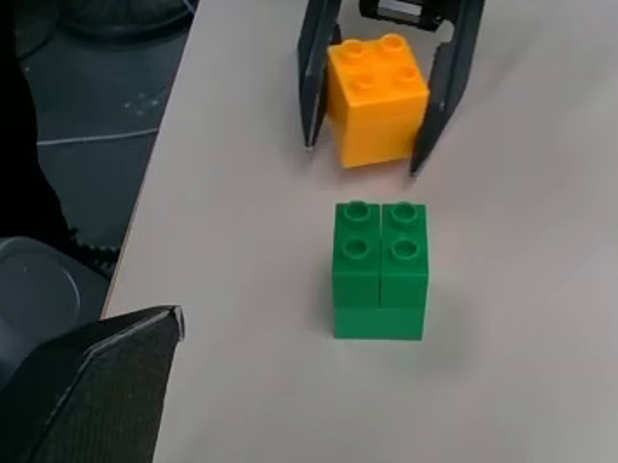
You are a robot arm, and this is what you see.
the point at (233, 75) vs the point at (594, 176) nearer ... The point at (594, 176)
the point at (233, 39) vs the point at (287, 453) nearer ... The point at (287, 453)
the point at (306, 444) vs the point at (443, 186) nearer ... The point at (306, 444)
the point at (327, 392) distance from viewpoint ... 8.7 in
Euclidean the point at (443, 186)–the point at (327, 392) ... 4.1 in
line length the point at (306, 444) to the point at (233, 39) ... 8.9 in
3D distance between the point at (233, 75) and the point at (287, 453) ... 7.7 in
